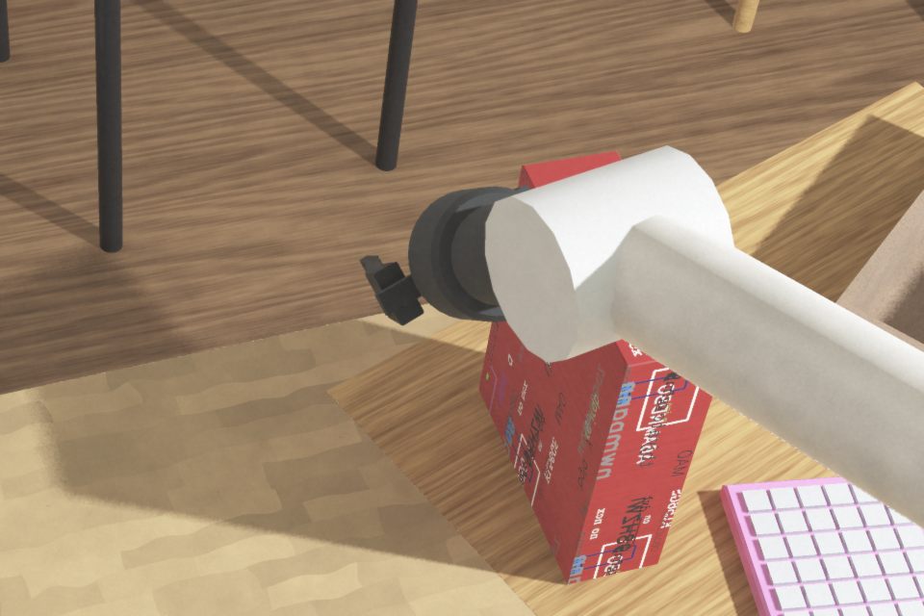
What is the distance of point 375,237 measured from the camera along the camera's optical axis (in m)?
2.447

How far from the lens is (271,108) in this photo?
2587 mm

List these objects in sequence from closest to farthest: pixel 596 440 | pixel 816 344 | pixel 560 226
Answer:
1. pixel 816 344
2. pixel 560 226
3. pixel 596 440

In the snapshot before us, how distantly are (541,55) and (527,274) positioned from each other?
2015mm

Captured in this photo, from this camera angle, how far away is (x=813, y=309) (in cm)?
67.8

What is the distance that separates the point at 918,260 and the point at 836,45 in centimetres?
141.4

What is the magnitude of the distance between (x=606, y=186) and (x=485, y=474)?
56.8 centimetres

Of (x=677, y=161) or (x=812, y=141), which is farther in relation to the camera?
(x=812, y=141)

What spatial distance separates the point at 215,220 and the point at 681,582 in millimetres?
1303

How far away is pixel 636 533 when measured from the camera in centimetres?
121.2

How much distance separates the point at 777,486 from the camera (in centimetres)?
128.6

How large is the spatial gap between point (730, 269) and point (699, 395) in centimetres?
42.7

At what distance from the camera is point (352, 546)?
1.231 m

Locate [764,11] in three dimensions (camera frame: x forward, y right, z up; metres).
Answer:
(2.859, 0.442, 0.434)

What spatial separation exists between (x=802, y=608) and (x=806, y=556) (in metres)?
0.041

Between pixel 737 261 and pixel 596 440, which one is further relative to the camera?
pixel 596 440

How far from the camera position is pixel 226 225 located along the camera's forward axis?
7.971ft

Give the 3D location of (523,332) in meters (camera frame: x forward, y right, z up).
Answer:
(0.763, 0.024, -0.010)

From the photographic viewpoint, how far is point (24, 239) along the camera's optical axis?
2.373m

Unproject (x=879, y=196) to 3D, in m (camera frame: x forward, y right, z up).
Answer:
(1.515, 0.323, 0.086)

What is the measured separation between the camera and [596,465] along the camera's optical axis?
3.763ft

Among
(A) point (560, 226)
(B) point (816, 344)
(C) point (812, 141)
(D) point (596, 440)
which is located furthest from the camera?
(C) point (812, 141)
